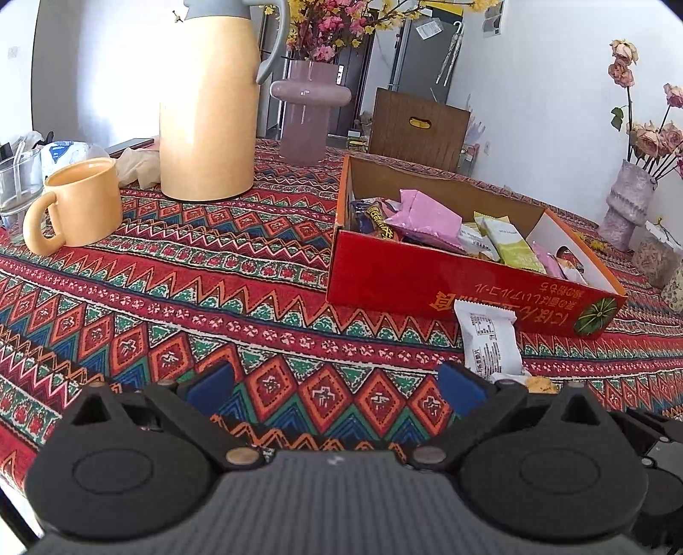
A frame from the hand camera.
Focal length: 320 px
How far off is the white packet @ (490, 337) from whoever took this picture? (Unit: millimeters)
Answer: Somewhere near 224 millimeters.
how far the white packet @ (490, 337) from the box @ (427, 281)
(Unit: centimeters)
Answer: Roughly 6.7 centimeters in a straight line.
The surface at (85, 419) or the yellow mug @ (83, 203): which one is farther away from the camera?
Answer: I'd go with the yellow mug @ (83, 203).
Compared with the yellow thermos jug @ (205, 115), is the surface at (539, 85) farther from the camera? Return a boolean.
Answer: True
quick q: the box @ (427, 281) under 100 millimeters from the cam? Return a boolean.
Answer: False
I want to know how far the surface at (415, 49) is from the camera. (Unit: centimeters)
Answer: Depth: 237.6 centimeters.
